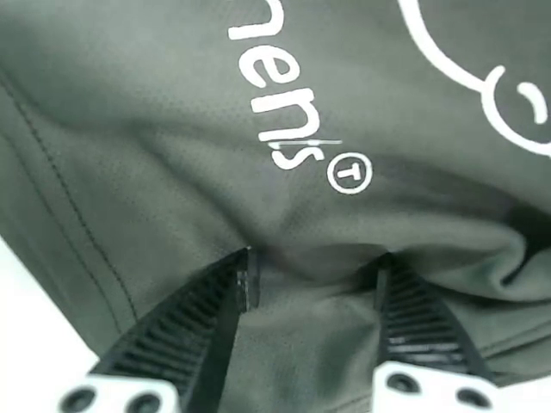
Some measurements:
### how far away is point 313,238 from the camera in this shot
Roughly 11.7 cm from the viewpoint.

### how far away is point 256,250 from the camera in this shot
Roughly 12.3 cm from the viewpoint.

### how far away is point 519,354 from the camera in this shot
Roughly 13.6 cm from the viewpoint.

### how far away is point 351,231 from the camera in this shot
Roughly 11.5 cm from the viewpoint.

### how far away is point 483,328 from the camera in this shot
Roughly 13.3 cm from the viewpoint.

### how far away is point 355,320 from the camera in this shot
Roughly 13.1 cm from the viewpoint.

